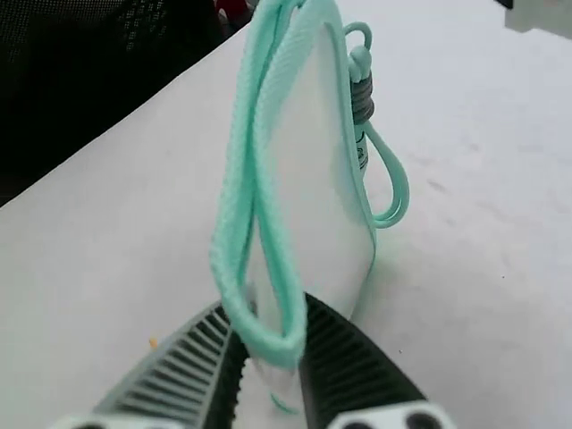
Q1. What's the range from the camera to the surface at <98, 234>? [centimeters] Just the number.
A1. 35.3

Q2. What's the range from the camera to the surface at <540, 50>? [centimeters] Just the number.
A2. 33.1

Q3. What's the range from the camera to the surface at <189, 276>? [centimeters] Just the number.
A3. 31.8

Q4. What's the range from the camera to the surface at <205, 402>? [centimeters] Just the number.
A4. 8.3

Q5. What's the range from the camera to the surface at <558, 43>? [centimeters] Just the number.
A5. 33.0

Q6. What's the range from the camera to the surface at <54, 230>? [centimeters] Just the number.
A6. 36.5

